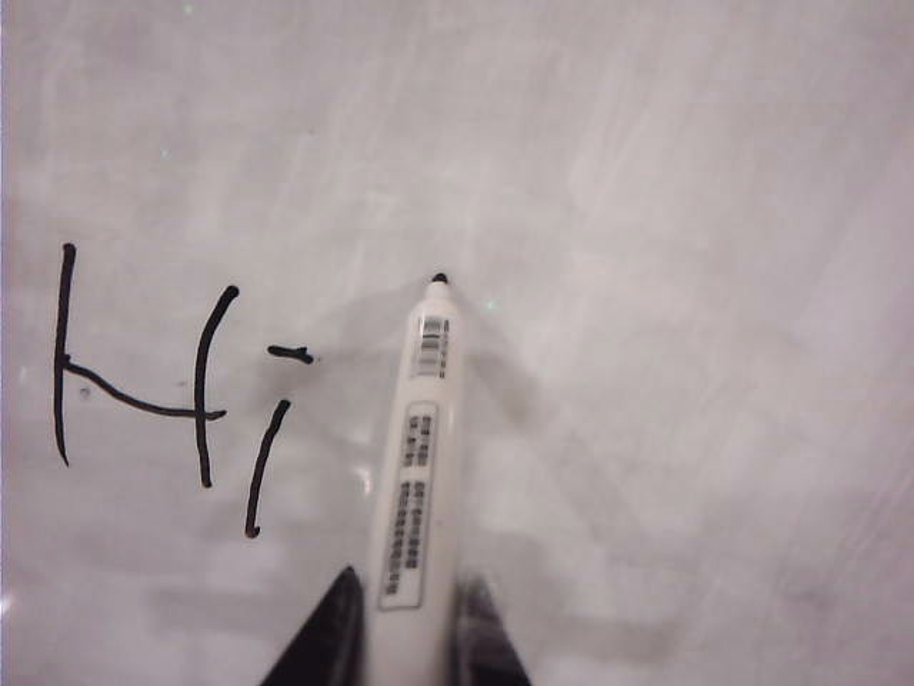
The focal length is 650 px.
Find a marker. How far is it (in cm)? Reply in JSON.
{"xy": [410, 579], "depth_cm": 9.4}
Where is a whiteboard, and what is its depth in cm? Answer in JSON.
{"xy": [659, 196], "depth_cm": 17.0}
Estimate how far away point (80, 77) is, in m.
0.17
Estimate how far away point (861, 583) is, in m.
0.21
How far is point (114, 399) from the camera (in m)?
0.21
